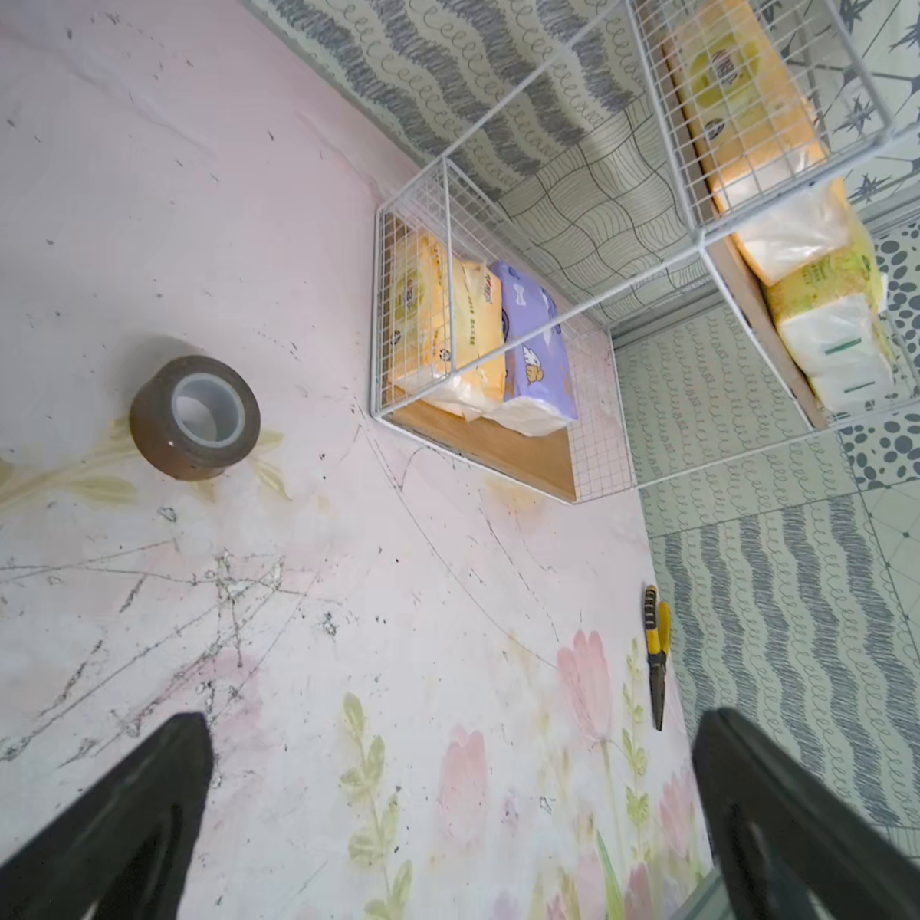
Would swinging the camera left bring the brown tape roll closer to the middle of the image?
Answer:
yes
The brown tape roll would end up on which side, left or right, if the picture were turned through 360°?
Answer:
left
